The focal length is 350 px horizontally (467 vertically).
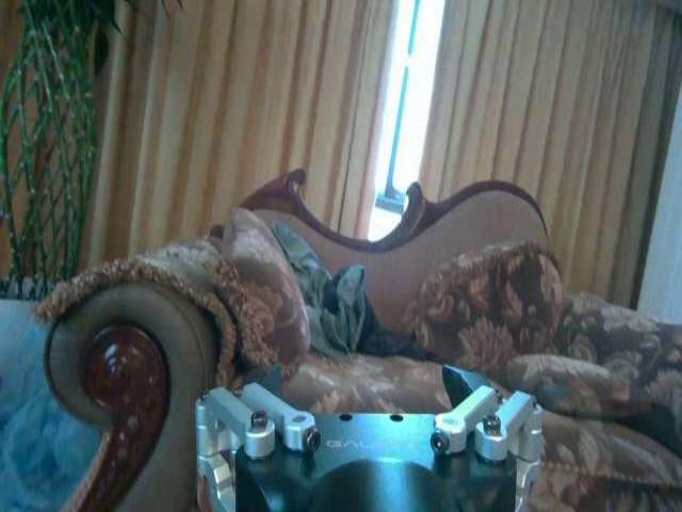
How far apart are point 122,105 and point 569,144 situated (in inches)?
115.01

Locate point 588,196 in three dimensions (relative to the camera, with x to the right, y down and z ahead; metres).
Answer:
(1.860, -0.358, 2.649)

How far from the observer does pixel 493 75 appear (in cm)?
234.2

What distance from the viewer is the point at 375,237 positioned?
2294 mm

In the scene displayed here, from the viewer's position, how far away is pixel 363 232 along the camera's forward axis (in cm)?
211.8

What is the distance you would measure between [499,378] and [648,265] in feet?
5.94

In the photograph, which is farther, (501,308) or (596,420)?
(501,308)

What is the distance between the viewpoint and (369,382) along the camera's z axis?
0.93 metres

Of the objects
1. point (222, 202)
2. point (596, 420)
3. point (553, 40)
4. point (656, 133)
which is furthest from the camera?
point (656, 133)

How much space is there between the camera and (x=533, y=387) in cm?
110.6

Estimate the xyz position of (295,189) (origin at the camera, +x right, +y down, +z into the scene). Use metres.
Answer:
(-0.233, -0.240, 1.589)

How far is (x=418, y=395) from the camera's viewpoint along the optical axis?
90.0 cm

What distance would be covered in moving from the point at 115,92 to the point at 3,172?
74.7cm

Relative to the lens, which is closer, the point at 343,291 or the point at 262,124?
the point at 343,291

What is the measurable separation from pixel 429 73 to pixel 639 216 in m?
1.97

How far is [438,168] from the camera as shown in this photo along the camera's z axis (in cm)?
230.3

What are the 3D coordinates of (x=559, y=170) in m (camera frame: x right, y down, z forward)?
(1.573, -0.491, 2.544)

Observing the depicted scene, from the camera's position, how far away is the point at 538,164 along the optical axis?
2.48 m

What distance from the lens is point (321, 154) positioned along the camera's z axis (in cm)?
208.4

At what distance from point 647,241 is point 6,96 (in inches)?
157.34

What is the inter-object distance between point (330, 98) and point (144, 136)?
104.7cm

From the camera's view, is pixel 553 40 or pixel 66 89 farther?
pixel 553 40

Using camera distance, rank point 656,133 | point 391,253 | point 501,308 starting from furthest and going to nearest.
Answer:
1. point 656,133
2. point 391,253
3. point 501,308
